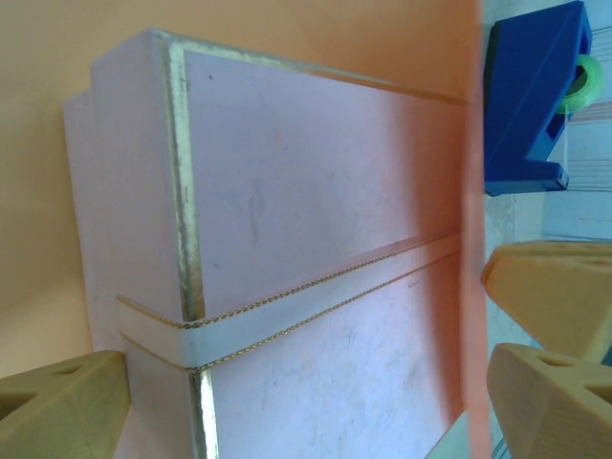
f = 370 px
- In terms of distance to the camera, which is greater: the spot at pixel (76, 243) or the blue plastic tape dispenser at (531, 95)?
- The blue plastic tape dispenser at (531, 95).
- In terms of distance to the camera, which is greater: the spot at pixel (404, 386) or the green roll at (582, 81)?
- The green roll at (582, 81).
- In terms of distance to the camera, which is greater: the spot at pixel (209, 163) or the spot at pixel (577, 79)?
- The spot at pixel (577, 79).
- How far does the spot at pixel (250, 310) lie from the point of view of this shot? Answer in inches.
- Around 3.0 in.
